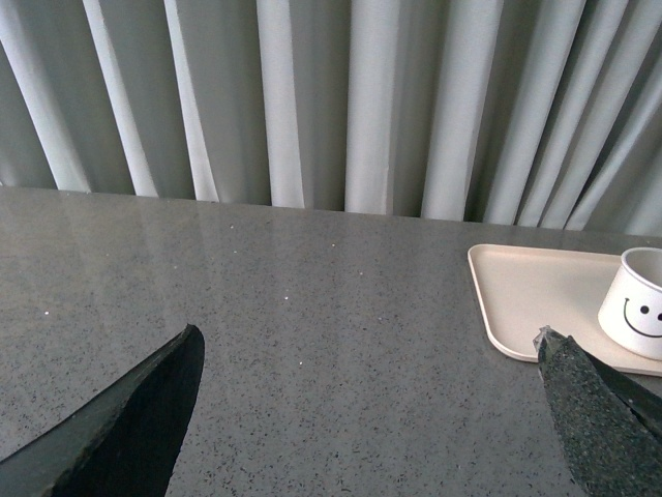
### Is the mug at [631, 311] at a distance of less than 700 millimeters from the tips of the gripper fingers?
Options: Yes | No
Yes

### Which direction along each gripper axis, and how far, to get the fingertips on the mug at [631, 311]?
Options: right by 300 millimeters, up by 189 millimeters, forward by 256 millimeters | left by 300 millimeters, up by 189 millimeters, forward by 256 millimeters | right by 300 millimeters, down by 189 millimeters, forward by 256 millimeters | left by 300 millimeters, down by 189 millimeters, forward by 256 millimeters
right by 300 millimeters, down by 189 millimeters, forward by 256 millimeters

